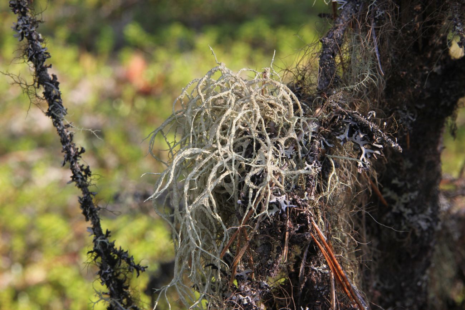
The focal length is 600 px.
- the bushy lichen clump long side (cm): 12.0
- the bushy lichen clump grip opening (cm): 7.3
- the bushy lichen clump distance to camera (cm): 28.7
